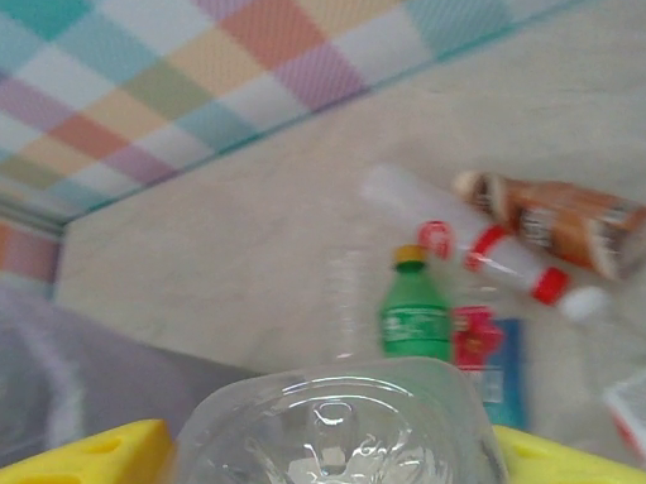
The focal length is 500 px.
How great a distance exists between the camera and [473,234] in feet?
1.397

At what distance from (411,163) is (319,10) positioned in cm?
18.5

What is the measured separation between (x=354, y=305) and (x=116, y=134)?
0.443 m

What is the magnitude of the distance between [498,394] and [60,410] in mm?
298

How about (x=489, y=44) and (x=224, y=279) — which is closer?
(x=489, y=44)

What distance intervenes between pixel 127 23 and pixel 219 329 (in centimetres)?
36.5

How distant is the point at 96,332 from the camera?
323 mm

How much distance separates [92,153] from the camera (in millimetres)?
759

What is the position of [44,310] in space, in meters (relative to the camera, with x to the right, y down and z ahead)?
(-0.179, 0.044, 0.311)

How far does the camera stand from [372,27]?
54.2cm

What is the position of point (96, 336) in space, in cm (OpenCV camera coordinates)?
(-14.9, 6.2, 32.0)

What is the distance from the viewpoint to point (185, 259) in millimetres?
705

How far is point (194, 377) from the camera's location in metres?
0.384

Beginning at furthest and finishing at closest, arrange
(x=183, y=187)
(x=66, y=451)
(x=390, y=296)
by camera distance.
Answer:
(x=183, y=187), (x=390, y=296), (x=66, y=451)

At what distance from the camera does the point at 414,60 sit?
1.916 feet

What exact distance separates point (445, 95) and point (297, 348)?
318 mm

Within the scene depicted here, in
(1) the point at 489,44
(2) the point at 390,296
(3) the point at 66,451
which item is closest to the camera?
(3) the point at 66,451

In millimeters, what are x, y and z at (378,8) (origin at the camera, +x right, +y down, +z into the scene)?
(57, -240, 520)

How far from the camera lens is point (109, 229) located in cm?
84.7

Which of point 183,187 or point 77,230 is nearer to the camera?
point 183,187

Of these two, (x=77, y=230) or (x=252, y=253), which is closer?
(x=252, y=253)

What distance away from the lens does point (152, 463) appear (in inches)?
3.16

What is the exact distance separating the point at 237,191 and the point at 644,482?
2.129 feet
